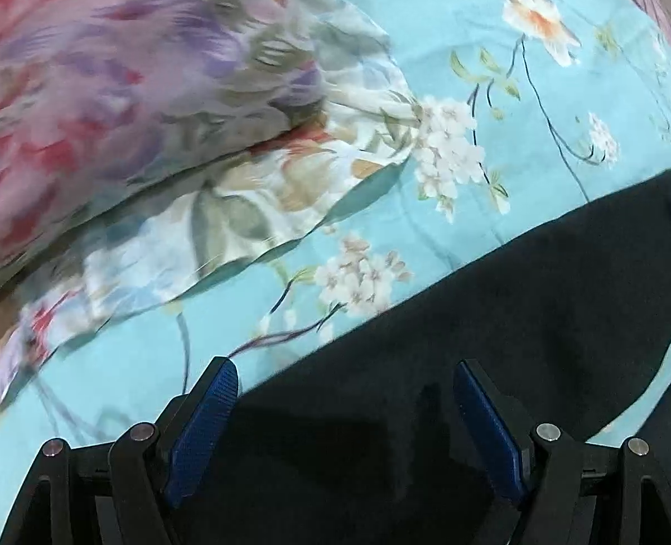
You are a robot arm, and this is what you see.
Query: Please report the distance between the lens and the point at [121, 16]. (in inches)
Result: 3.2 in or so.
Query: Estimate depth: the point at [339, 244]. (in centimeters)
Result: Looks like 17.0 cm.
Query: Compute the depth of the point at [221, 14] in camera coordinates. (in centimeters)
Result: Estimated at 10.6 cm.
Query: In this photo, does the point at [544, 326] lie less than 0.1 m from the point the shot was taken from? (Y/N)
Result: N
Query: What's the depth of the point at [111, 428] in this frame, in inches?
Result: 5.2 in.
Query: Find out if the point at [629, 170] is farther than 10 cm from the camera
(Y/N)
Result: Y
